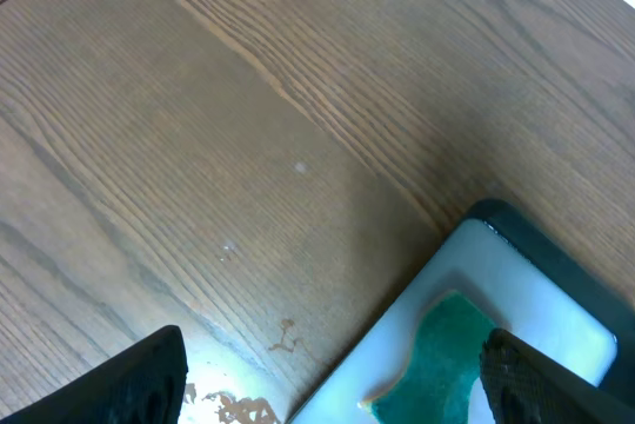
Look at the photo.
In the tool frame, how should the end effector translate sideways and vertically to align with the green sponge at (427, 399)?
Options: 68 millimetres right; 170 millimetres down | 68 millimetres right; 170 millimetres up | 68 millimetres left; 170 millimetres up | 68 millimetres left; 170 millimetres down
68 millimetres right; 170 millimetres down
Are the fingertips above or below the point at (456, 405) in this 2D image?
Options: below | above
above
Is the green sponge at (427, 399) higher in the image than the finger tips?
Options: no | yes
no
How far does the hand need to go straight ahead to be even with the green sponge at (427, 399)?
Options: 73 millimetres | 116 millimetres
116 millimetres
